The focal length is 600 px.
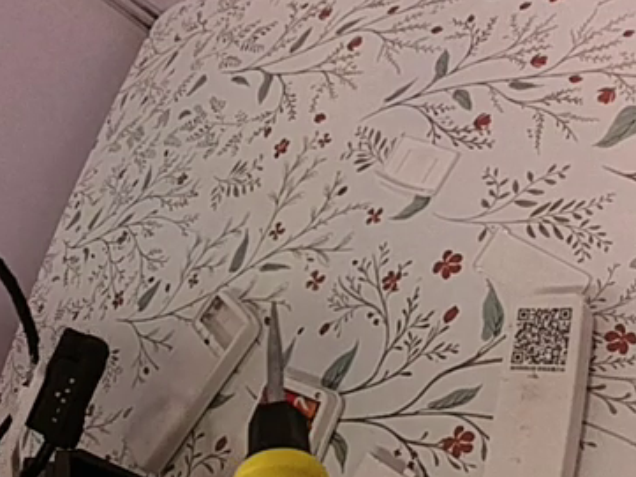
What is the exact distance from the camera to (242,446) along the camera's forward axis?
349mm

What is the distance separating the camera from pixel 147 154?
0.627 metres

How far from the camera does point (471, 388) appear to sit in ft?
0.901

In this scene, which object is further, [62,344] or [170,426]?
[170,426]

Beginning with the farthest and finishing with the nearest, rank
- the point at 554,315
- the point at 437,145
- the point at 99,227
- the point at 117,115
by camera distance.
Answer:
the point at 117,115 > the point at 99,227 > the point at 437,145 > the point at 554,315

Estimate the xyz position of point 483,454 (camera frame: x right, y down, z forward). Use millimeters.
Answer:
(76, 97, 254)

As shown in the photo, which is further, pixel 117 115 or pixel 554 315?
pixel 117 115

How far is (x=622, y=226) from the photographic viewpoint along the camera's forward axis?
0.856ft

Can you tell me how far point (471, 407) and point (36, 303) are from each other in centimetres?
56.5

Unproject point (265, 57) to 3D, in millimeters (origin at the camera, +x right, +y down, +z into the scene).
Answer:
(-49, -173, 556)

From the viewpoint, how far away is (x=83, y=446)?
1.514 ft

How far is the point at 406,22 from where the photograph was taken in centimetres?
44.1

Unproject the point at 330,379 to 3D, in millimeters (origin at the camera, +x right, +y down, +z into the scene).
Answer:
(7, 79, 330)

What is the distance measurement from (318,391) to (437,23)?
10.69 inches

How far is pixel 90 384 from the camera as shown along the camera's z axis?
260 millimetres

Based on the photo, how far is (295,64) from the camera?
51.5 centimetres

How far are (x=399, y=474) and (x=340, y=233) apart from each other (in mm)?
163

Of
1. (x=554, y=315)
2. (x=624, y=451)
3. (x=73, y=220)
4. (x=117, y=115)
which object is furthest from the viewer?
(x=117, y=115)

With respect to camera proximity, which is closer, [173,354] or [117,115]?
[173,354]

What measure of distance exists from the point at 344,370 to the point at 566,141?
0.174 m

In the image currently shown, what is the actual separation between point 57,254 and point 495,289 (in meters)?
0.555

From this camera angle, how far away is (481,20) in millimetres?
388

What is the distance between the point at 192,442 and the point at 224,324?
0.083 m
